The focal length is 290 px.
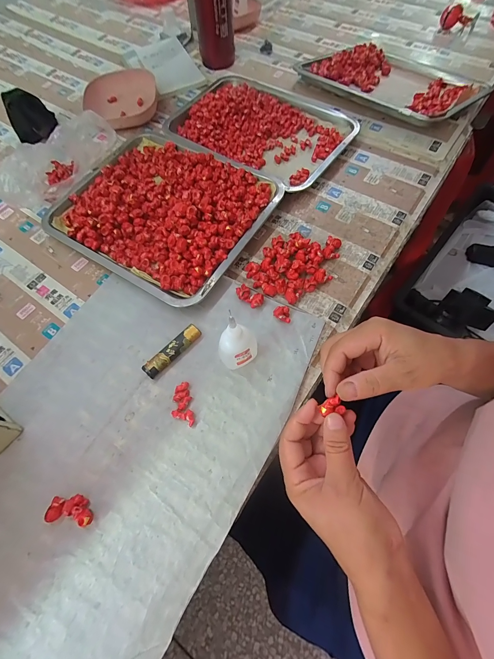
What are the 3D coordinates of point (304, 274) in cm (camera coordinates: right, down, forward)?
(7.8, -7.5, 38.9)

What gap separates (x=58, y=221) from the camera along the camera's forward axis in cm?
44.8

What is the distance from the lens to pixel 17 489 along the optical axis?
0.29m

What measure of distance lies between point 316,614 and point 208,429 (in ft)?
0.92

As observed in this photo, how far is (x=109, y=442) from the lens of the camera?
0.31 meters

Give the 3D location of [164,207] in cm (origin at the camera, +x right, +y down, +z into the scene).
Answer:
(-12.5, -18.5, 43.2)

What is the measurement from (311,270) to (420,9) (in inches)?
35.92

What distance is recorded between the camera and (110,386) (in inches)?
13.31

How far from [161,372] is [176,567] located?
18.8 cm

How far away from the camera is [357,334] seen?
10.11 inches

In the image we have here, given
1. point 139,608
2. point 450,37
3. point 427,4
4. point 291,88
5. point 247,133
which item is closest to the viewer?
point 139,608

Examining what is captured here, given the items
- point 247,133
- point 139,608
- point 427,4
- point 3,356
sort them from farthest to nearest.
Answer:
point 427,4 → point 247,133 → point 3,356 → point 139,608

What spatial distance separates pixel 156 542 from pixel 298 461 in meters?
0.16

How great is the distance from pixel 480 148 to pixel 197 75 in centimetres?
113.5

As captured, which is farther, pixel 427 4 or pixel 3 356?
pixel 427 4

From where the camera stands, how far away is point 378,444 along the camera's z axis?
37.8cm

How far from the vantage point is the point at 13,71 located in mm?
653

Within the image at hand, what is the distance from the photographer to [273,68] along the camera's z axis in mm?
608

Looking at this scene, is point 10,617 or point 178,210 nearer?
point 10,617

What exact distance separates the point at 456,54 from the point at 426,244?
2.247 ft

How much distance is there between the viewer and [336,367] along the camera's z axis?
0.840 feet

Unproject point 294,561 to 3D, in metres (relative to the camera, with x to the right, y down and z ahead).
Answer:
(0.061, 0.295, 0.363)
